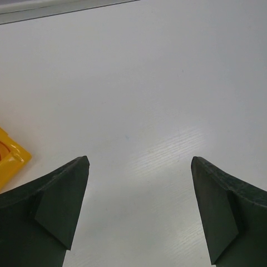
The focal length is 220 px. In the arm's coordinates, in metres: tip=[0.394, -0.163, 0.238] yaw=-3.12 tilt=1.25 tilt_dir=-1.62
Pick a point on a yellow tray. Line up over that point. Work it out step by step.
Yellow tray: pixel (3, 162)
Where the gripper would land: (116, 192)
Offset right in the picture ≈ -0.157 m
Offset up in the picture ≈ 0.031 m
Picture right, in the arm's axes = (cos(yaw), sin(yaw)) = (cos(-3.12), sin(-3.12)) = (-1.000, -0.022)
Picture up, in the arm's axes = (-sin(yaw), cos(yaw)) = (0.022, -1.000)
Move = offset right × picture right + offset up × picture up = -0.157 × (-1.000, -0.022) + 0.031 × (0.022, -1.000) = (0.158, -0.028) m
Target = tip + move = (0.394, -0.163) + (0.158, -0.028) = (0.552, -0.191) m
Length of the move = √(0.158² + (-0.028)²) = 0.160 m
Lined up to begin with (within 0.02 m)? 0.160 ≥ 0.02, so no
